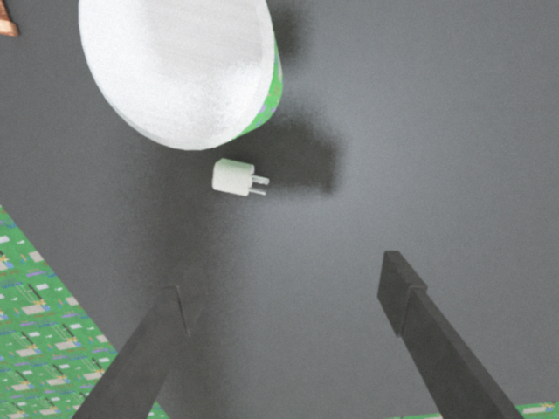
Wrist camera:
Which one is less deep in the scene, the can at (x=184, y=66) or the charger at (x=237, y=177)? Answer: can
What is the depth value of the spot at (x=279, y=368) in inches? Number only. Answer: 12.7
Depth of the spot at (x=362, y=12) from the viewer in inches? Number only. Answer: 6.5
Work out which of the spot at (x=464, y=103) and the spot at (x=378, y=331) is closer to the camera. Answer: spot at (x=464, y=103)
farther from camera: the spot at (x=90, y=257) or the spot at (x=519, y=19)? Answer: spot at (x=90, y=257)
